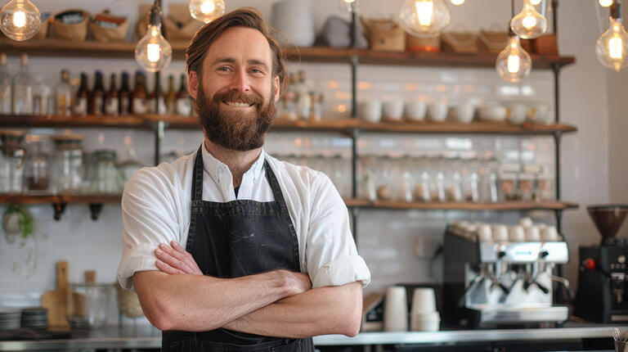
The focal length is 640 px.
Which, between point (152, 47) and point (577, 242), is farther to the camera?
point (577, 242)

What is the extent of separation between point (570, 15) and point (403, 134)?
1.40 m

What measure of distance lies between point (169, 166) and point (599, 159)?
11.1 feet

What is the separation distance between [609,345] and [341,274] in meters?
2.42

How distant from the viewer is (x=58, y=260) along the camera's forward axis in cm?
392

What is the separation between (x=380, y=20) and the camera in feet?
13.1

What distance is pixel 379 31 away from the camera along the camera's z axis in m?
3.95

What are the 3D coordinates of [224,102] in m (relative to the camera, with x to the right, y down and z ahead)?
(-0.24, -0.20, 1.74)

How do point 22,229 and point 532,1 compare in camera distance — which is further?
point 22,229

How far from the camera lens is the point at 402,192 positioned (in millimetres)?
3945

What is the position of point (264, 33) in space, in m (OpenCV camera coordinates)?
(-0.14, -0.41, 1.86)

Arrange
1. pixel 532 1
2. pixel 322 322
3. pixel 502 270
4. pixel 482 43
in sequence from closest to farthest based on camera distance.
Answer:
pixel 322 322 < pixel 532 1 < pixel 502 270 < pixel 482 43

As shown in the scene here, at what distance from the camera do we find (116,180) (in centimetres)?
375

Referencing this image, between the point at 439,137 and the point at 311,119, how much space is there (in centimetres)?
92

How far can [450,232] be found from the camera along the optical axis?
392cm

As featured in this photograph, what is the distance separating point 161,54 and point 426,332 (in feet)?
6.29

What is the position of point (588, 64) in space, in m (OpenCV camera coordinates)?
(1.85, -0.75, 4.34)

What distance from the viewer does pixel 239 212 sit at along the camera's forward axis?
1767 mm

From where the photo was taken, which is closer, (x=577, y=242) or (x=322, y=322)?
(x=322, y=322)

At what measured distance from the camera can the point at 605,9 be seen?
7.17 ft

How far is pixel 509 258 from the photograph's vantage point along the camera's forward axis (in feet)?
11.1

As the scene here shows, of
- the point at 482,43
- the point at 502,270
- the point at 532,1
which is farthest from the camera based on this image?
the point at 482,43

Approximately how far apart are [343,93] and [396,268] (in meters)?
1.18
